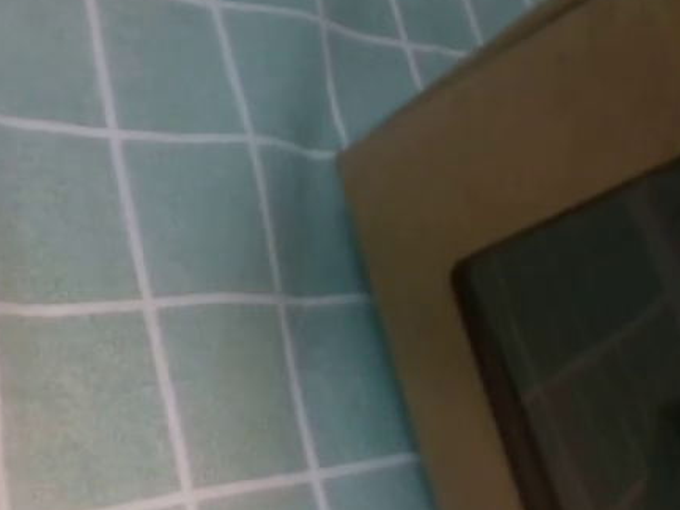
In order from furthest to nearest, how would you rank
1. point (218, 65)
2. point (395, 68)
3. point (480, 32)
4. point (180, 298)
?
point (480, 32)
point (395, 68)
point (218, 65)
point (180, 298)

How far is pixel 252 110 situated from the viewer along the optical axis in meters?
0.293

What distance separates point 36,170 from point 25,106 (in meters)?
0.018

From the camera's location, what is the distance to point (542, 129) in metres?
0.237

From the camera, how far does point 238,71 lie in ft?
0.970

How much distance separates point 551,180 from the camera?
0.773 feet

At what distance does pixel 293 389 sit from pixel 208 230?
0.050 meters

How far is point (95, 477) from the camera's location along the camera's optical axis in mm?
216

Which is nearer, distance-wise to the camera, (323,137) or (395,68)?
(323,137)

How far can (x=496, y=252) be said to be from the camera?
0.250m

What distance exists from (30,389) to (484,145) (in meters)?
0.128

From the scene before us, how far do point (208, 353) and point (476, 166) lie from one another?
8.6cm

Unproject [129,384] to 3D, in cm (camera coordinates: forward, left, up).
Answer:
(23.0, 5.1, -3.2)

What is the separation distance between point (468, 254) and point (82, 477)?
0.373ft

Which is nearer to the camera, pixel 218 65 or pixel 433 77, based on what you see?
pixel 218 65

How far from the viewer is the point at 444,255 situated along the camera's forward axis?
26.1 centimetres

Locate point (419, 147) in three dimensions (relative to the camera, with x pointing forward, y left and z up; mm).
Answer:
(267, -22, 30)

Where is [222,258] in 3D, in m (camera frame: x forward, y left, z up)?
(0.264, 0.032, -0.001)

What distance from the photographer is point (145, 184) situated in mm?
258

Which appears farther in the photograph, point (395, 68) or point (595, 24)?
point (395, 68)

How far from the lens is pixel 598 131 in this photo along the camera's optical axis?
226mm

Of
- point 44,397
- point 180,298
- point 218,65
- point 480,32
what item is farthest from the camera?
point 480,32
